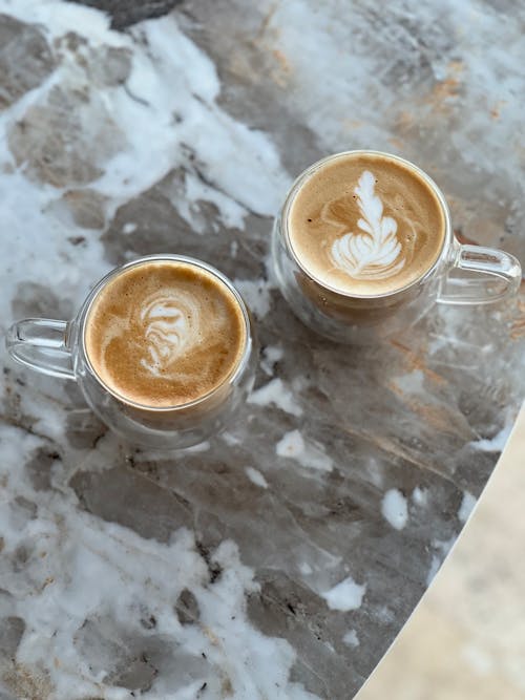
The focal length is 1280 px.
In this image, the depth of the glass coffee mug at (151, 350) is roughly 24.5 in.
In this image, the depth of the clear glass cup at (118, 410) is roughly 24.9 in.
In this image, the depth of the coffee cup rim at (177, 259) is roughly 24.9 in.
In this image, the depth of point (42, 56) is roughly 27.2 in.
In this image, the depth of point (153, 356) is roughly 24.5 in.
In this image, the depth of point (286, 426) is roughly 26.0 in.
